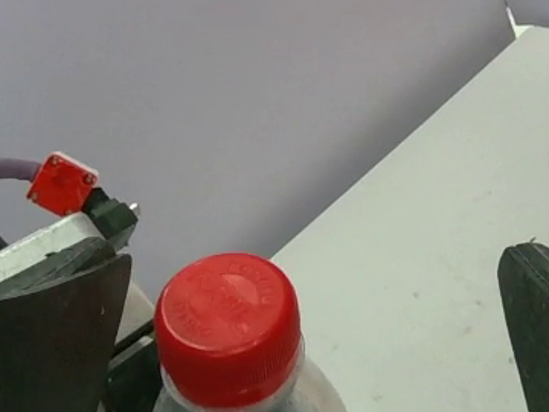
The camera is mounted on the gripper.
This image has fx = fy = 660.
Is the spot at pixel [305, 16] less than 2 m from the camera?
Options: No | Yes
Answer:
Yes
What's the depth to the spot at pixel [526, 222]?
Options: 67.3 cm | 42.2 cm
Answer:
67.3 cm
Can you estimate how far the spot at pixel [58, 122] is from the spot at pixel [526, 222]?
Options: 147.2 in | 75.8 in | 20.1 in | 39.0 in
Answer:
20.1 in
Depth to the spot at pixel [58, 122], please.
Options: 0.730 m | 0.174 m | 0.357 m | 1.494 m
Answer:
0.730 m
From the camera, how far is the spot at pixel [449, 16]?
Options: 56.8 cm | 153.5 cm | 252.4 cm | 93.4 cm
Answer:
93.4 cm
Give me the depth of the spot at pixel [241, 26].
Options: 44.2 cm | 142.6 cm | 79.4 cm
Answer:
79.4 cm
